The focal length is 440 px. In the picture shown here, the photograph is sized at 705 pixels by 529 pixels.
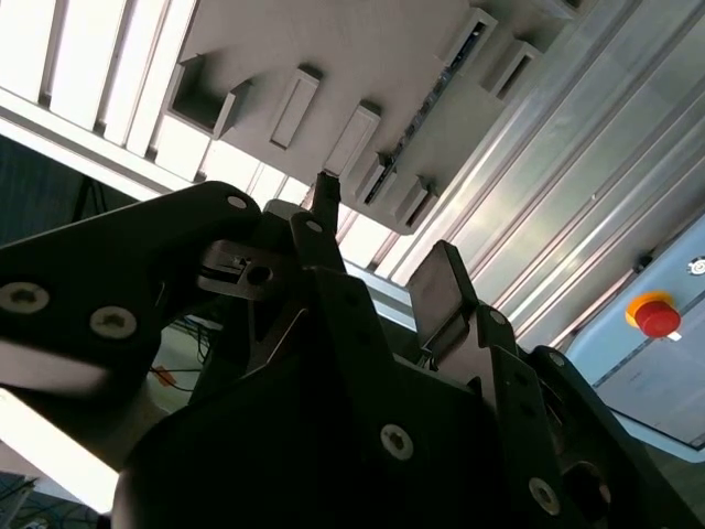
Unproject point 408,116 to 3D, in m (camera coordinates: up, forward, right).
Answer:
(0.101, 0.305, 0.040)

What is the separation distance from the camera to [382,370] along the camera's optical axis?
3.04 inches

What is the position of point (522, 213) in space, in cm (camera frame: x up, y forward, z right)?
(3.9, 35.1, 13.8)

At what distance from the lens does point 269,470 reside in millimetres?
62

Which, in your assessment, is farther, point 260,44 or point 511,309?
point 511,309

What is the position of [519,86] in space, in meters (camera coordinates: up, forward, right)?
(0.110, 0.273, 0.106)

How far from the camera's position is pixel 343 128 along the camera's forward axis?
0.310m

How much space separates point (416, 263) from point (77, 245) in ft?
1.048

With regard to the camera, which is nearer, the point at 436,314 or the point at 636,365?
the point at 436,314

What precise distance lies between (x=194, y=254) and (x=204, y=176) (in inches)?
10.47

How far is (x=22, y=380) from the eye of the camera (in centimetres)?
6.4

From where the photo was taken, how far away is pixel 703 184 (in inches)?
13.11

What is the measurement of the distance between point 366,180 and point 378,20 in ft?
0.341

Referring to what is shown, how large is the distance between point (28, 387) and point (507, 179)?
1.082ft

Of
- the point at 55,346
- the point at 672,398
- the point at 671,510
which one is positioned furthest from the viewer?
the point at 672,398

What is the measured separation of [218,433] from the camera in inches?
2.48

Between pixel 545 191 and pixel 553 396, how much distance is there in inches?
10.40

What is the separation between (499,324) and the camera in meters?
0.118

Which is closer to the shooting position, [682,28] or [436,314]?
[436,314]

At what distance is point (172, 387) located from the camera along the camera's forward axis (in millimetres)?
1419

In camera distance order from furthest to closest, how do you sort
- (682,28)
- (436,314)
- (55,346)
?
(682,28)
(436,314)
(55,346)

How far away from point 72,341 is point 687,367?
0.488 m

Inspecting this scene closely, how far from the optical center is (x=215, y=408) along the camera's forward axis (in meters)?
0.066
